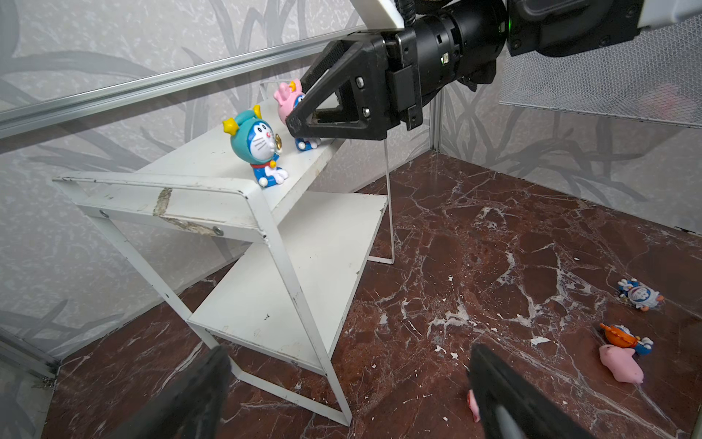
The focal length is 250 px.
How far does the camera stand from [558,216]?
567mm

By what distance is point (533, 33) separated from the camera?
183mm

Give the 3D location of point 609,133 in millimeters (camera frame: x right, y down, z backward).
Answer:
(601, -184, -569)

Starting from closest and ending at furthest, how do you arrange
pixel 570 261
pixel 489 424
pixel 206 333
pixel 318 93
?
pixel 489 424 < pixel 318 93 < pixel 206 333 < pixel 570 261

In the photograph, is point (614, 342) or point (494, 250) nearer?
point (614, 342)

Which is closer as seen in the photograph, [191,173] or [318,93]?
[318,93]

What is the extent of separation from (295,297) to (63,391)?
1.977ft

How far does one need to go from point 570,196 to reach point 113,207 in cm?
84.7

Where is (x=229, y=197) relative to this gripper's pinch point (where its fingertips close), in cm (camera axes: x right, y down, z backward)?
(-8.5, -6.5, -8.0)

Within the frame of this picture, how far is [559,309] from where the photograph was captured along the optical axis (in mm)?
412

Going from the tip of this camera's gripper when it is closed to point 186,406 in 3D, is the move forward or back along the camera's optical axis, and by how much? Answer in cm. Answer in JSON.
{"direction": "back", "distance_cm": 2.3}

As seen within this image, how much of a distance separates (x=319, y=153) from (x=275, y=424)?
37.3 cm

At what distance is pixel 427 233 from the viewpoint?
596 millimetres

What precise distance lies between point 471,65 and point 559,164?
655 mm

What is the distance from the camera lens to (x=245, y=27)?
0.496 m

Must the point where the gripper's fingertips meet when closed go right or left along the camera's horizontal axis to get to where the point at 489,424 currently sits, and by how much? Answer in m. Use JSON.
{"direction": "right", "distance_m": 0.047}

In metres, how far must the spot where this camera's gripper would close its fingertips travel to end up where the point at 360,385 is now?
0.341

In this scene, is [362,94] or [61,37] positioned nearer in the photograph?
[362,94]

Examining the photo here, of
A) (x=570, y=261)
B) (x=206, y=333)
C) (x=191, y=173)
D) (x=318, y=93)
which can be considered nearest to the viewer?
(x=318, y=93)

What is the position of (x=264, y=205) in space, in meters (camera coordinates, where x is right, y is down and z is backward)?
(-0.048, -0.007, -0.139)

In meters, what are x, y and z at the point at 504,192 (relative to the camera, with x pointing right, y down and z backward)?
(0.416, -0.065, -0.664)

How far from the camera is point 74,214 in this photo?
1.496 ft

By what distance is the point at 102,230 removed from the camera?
230 millimetres

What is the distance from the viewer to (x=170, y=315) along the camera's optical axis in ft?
1.767

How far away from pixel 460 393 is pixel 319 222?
317mm

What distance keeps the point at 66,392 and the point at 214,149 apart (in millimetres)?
551

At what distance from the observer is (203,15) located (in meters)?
0.454
